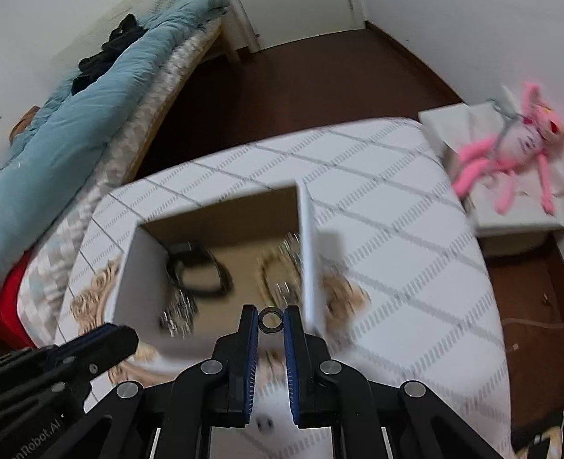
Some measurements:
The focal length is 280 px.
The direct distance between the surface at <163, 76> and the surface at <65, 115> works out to 45.6cm.
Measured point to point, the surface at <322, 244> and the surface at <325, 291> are 4.9cm apart.
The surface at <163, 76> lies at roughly 80.3cm from the camera.
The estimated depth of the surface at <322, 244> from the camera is 26.3cm.
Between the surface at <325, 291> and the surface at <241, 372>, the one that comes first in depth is the surface at <241, 372>.
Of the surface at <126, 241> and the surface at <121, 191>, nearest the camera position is the surface at <126, 241>.
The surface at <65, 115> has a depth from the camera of 45.1cm.
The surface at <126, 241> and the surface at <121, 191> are 13.5cm apart.
